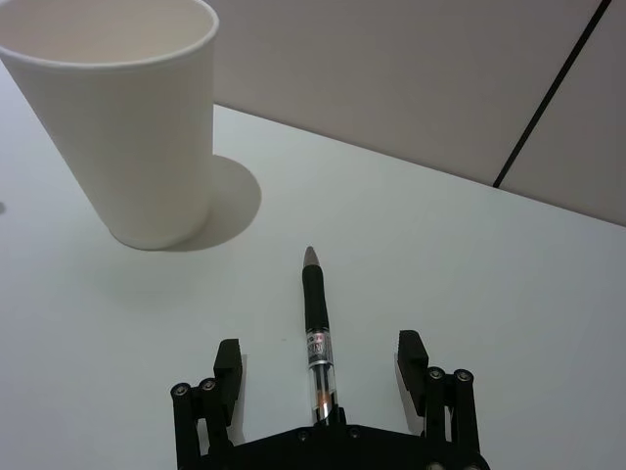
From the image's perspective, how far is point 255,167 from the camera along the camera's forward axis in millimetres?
286

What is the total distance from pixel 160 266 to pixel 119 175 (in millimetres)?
66

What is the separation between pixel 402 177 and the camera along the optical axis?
0.960 ft

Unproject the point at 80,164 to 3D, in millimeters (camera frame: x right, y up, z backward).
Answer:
(-105, 33, -174)

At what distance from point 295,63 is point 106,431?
0.256m

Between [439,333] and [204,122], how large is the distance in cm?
16.7

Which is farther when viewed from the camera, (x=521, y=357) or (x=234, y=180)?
(x=234, y=180)

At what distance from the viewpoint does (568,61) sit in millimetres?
223

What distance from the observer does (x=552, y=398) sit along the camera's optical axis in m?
0.197

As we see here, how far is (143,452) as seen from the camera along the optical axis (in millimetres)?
167

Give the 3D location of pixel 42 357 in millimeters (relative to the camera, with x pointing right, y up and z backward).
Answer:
(-133, -61, -189)

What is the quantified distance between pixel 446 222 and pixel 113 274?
0.704 feet

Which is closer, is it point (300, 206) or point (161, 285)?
point (161, 285)

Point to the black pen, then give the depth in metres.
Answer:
[315,311], 0.199 metres

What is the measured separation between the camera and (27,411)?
17.4 cm

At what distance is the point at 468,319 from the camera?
0.222 meters

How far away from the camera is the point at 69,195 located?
0.827 ft

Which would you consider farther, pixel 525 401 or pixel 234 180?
pixel 234 180
